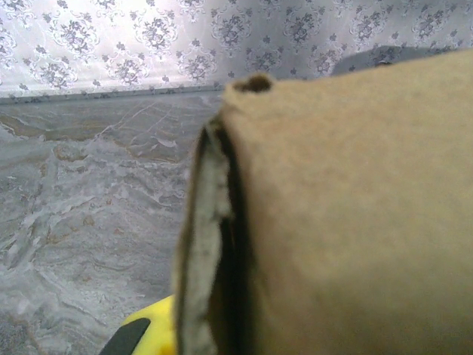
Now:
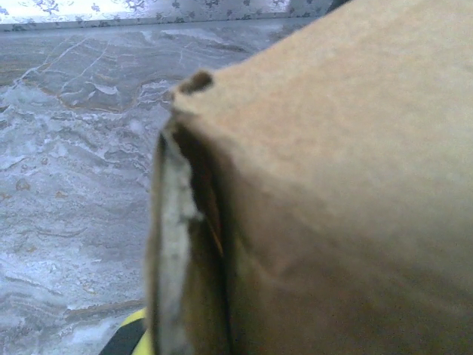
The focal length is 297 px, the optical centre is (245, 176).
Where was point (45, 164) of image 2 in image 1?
[109, 204]
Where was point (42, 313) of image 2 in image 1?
[87, 342]
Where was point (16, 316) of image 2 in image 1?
[64, 341]
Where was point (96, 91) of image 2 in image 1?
[158, 144]
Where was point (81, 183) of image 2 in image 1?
[136, 223]
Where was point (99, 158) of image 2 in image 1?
[154, 201]
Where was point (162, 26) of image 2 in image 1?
[218, 92]
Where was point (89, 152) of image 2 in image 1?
[146, 195]
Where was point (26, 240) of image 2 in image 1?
[83, 270]
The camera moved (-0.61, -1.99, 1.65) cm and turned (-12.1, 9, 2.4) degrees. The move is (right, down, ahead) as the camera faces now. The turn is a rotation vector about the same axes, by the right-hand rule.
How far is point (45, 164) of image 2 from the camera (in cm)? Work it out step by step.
In image 1: (109, 204)
Lens distortion: small
Without the rotation = (109, 204) rotated by (12.1, -9, -2.4) degrees = (48, 148)
Shift in y = 148 - 164 = -16 px
Pixels from centre = 148 - 176 = -28 px
Depth = (focal length * move down - pixels from centre * move ahead) / shift = (297 * (-1.99) - (-28) * 1.65) / (-16) = (-591.03 - (-46.2)) / (-16) = -544.83 / (-16) = 34.1 cm
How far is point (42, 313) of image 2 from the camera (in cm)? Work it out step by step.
In image 1: (87, 342)
Lens distortion: small
Without the rotation = (87, 342) rotated by (12.1, -9, -2.4) degrees = (47, 286)
Shift in y = 286 - 313 = -27 px
Pixels from centre = 286 - 176 = 110 px
Depth = (focal length * move down - pixels from centre * move ahead) / shift = (297 * (-1.99) - 110 * 1.65) / (-27) = (-591.03 - 181.5) / (-27) = -772.53 / (-27) = 28.6 cm
